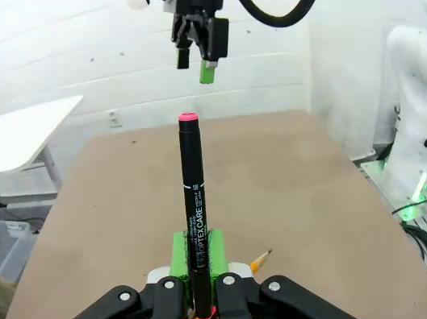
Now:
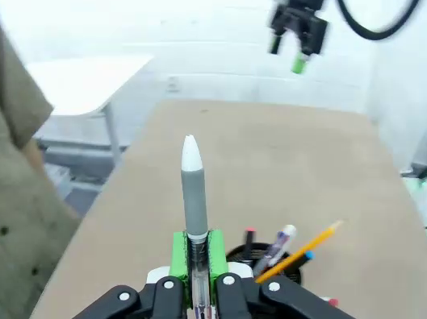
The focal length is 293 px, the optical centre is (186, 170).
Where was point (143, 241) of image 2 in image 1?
[77, 295]
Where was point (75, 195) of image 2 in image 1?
hidden
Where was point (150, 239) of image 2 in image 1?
[84, 292]
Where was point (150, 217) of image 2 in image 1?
[83, 267]
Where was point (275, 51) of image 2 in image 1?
[186, 66]
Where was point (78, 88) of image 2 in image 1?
[12, 141]
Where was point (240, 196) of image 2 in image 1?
[175, 226]
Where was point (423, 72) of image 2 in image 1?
[364, 52]
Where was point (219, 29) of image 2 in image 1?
[149, 54]
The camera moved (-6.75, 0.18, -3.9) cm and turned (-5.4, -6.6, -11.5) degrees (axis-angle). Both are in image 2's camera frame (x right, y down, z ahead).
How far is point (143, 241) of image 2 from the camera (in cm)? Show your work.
Same point in image 1: (77, 295)
Lens distortion: too large to triangulate
Depth by eye: about 41.6 cm
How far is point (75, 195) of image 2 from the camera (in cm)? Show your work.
Same point in image 1: hidden, so can't triangulate
Depth by eye: about 172.7 cm
